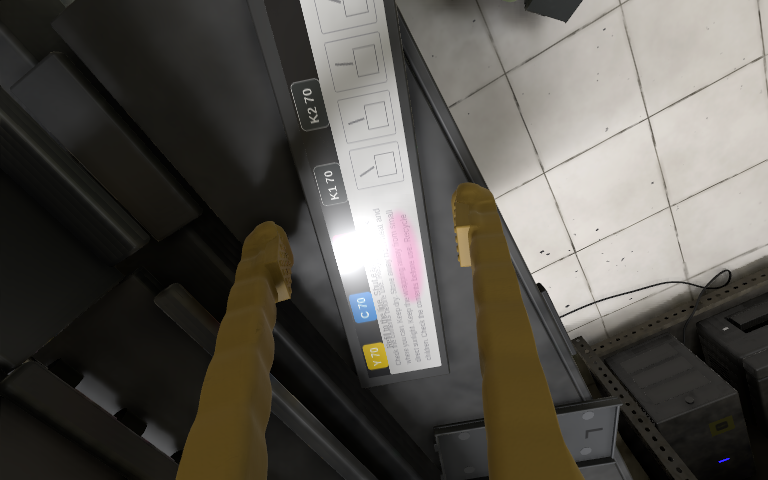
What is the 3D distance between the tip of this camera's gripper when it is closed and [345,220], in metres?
0.015

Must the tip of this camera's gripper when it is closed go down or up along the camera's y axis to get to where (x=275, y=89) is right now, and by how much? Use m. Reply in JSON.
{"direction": "up", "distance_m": 0.058}

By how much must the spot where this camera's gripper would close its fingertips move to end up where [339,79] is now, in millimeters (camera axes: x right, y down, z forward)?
(-12, -62, -20)

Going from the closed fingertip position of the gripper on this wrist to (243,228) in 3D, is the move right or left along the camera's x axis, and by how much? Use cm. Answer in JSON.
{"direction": "left", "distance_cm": 6.8}

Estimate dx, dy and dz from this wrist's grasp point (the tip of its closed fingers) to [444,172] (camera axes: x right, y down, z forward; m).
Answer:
(0.037, -0.028, 0.010)

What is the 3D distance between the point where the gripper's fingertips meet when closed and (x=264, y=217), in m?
0.059

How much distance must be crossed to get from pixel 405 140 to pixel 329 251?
6.8 centimetres

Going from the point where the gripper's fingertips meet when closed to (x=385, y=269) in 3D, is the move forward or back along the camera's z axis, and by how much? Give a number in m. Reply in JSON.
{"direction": "forward", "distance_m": 0.020}

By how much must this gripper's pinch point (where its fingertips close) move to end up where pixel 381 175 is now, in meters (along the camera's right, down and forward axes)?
(0.005, -0.025, -0.001)

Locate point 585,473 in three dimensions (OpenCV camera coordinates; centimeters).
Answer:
(16.3, 18.9, 29.2)

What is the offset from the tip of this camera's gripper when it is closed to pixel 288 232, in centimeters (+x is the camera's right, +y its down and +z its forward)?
(-4.5, 0.2, 2.0)

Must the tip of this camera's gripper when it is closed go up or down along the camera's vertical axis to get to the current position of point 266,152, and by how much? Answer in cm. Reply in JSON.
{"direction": "up", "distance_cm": 3.6}

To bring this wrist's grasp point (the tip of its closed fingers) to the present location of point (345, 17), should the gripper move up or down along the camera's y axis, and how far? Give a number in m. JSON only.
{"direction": "up", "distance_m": 0.083}

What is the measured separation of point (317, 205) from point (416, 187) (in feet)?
0.162

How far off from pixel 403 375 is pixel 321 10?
19.9cm

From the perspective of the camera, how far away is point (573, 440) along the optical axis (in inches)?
10.65

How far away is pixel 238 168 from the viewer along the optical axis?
17.8cm

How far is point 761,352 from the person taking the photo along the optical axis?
3.151 ft

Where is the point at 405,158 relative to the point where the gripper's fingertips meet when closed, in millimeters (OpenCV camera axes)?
(17, -32, -4)

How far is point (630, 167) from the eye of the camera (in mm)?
993
